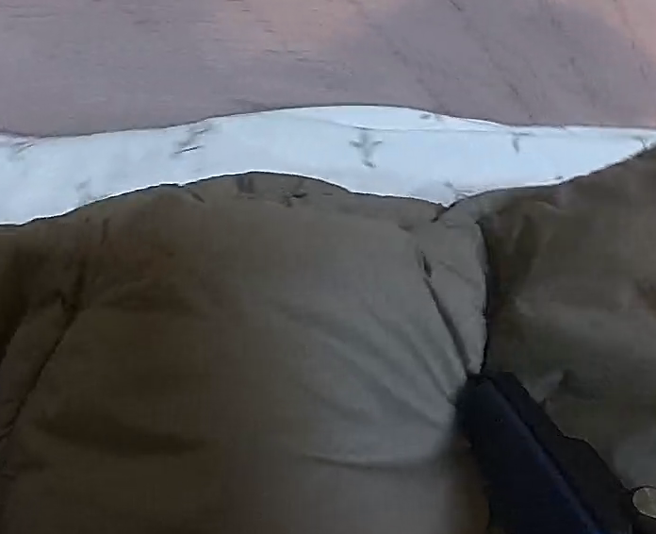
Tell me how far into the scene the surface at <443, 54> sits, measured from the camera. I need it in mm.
241 mm.
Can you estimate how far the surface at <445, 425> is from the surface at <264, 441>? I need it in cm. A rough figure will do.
4 cm.
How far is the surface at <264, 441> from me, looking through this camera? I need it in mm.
88 mm.
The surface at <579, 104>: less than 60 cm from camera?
Yes.
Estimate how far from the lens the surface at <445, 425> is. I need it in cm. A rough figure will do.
11 cm.
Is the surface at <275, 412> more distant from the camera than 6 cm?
Yes.
